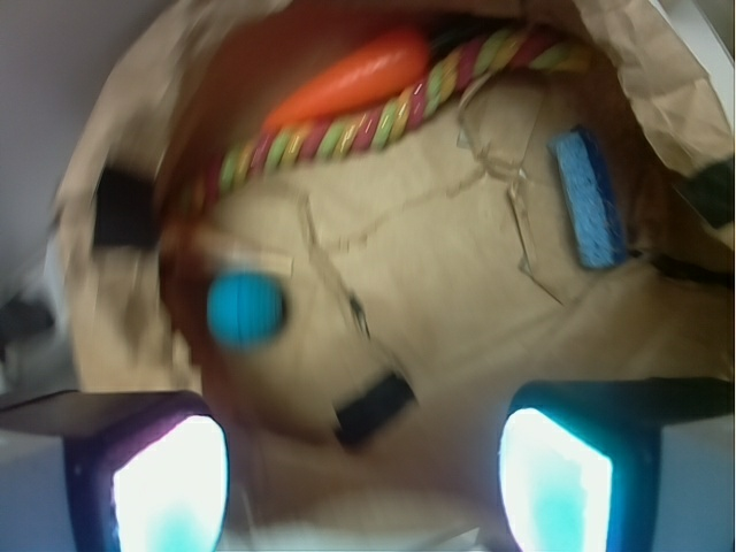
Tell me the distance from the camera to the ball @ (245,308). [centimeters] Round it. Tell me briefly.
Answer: Close to 19 cm.
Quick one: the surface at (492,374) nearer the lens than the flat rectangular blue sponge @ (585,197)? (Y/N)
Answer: N
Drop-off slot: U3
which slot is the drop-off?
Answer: slot U3
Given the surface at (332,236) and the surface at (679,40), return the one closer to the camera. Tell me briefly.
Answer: Pretty sure it's the surface at (679,40).
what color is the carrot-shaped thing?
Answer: It's bright orange.
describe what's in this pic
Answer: A wrist-camera view into a brown paper-lined space holding a toy carrot, a twisted multicolor rope-like stick, a ball, a sponge and a small black block, with two glowing gripper fingers at the bottom.
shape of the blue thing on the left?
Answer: round, like a ball
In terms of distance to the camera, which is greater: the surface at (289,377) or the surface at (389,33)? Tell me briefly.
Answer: The farther one is the surface at (289,377).
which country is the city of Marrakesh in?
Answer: Marrakesh is in Morocco.
